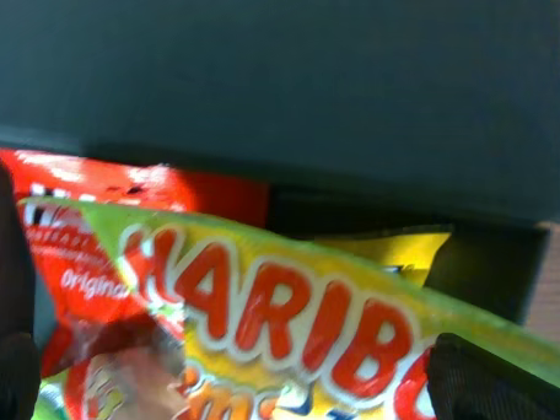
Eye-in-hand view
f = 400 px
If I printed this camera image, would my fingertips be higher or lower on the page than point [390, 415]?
higher
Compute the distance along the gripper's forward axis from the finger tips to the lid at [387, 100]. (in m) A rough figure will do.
0.05 meters
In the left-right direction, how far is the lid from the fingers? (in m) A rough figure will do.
right: 0.05 meters
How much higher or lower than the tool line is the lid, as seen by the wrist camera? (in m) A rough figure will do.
up: 0.05 meters
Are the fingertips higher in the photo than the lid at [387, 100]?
no
